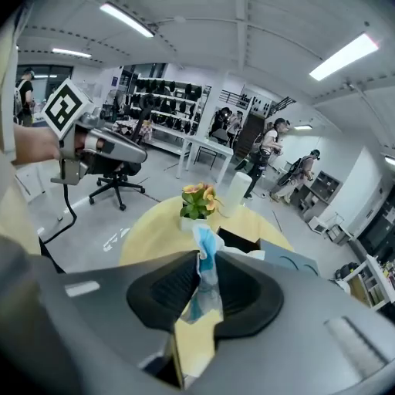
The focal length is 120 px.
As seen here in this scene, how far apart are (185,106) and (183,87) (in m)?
0.485

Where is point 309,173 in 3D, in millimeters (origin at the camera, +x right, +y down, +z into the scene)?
(2691, -584, 2080)

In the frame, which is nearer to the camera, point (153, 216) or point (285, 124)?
point (153, 216)

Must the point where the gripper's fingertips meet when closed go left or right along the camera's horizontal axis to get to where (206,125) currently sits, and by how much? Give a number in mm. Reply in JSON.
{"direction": "right", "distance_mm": 231}

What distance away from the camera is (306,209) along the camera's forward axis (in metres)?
2.298

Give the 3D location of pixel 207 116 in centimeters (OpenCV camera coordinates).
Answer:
(24.3, -214.1, 271.1)

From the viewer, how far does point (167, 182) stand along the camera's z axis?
1.959m

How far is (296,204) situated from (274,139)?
241.4 centimetres

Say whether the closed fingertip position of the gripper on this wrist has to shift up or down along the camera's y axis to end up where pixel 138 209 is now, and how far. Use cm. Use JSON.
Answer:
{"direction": "down", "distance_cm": 9.2}

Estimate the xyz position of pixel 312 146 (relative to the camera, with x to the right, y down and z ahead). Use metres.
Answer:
(3.972, -1.789, 2.732)

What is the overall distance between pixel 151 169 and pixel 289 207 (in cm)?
347.9

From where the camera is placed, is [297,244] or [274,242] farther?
[297,244]

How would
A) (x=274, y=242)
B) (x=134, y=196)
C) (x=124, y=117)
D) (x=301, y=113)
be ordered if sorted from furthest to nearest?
1. (x=124, y=117)
2. (x=301, y=113)
3. (x=134, y=196)
4. (x=274, y=242)

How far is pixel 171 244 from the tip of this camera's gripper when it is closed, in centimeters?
20.9

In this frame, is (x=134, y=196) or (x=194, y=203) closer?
(x=194, y=203)

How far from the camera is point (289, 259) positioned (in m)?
0.250

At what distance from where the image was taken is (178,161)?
2.843 m

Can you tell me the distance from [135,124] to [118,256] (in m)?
2.813

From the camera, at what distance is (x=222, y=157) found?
13.648ft

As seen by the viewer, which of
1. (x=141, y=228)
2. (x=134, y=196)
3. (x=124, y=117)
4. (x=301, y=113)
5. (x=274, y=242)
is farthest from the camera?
(x=124, y=117)

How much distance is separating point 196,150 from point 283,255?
2.979m

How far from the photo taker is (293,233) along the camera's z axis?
173.4 cm

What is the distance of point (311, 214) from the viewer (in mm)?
2104

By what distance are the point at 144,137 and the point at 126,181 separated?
1.898 meters

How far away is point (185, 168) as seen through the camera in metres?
2.531

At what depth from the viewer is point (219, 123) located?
3145mm

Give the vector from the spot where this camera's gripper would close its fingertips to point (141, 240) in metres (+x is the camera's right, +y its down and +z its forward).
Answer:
(-0.145, 0.057, 0.166)
